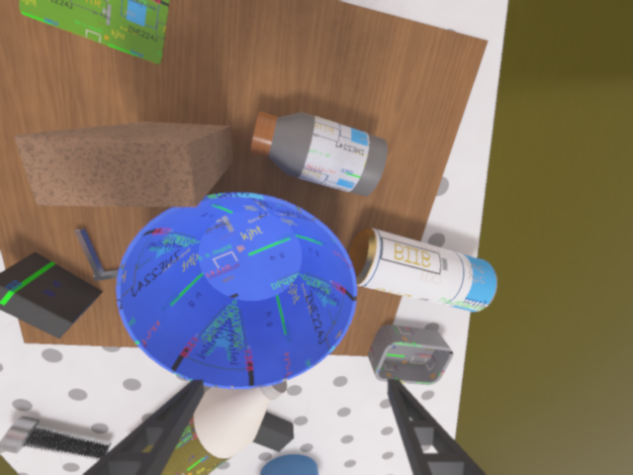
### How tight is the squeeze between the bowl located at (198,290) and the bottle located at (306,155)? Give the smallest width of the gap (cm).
2.3 cm.

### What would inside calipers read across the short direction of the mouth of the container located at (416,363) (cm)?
4.9 cm.

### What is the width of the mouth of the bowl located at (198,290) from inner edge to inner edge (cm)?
16.1 cm.

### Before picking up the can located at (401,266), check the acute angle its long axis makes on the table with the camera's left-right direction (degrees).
19 deg.

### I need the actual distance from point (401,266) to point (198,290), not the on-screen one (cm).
18.3 cm.

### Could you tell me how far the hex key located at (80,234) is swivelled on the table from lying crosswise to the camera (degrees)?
85 deg.

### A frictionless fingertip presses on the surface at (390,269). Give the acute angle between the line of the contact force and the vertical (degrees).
10 deg.

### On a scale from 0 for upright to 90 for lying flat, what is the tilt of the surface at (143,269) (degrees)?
21 deg.

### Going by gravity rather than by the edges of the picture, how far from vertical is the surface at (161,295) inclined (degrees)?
25 deg.

